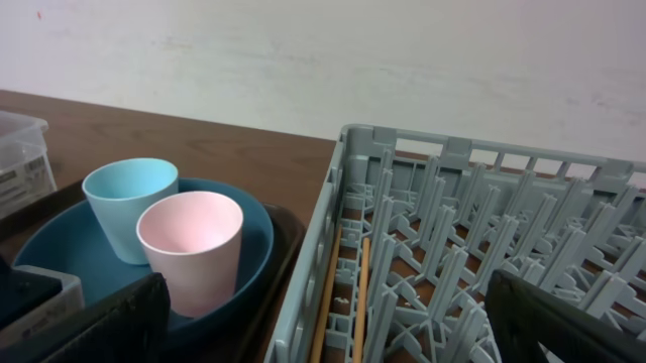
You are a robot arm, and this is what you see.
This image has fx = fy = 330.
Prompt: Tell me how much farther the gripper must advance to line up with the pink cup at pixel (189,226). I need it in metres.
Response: 0.179 m

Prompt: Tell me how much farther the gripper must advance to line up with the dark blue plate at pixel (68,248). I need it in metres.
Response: 0.166 m

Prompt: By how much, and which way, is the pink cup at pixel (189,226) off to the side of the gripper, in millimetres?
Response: 119 mm left

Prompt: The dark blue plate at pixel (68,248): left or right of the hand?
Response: Left

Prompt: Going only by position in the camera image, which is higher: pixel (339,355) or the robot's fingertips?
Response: The robot's fingertips

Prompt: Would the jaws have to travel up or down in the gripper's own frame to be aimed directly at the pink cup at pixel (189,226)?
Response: Down

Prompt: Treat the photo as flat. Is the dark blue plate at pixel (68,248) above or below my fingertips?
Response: Above

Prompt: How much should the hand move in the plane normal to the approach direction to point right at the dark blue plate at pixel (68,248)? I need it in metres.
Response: 0.228 m left; 0.106 m down

